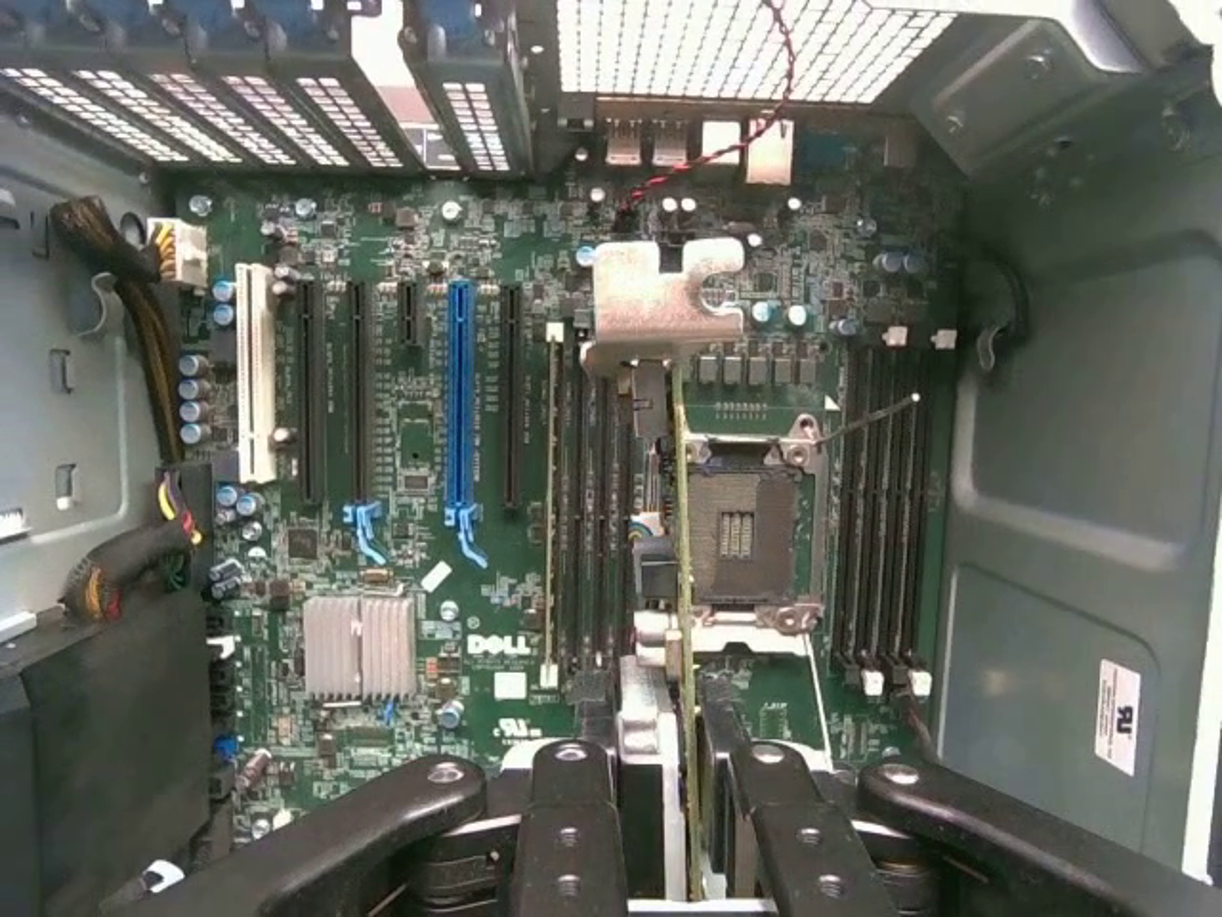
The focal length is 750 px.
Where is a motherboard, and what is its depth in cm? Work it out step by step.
Position in the image: (451, 507)
Endpoints: (215, 508), (944, 478)
Span in the image = √((944 − 215)² + (508 − 478)²) = 730 px
Physical span ≈ 30.5 cm
Depth = focal length × physical span ÷ span in the image = 750 × 30.5 ÷ 730 = 31.3 cm
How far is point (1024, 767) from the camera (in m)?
0.27
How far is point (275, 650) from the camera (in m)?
0.32
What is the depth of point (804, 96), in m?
0.26
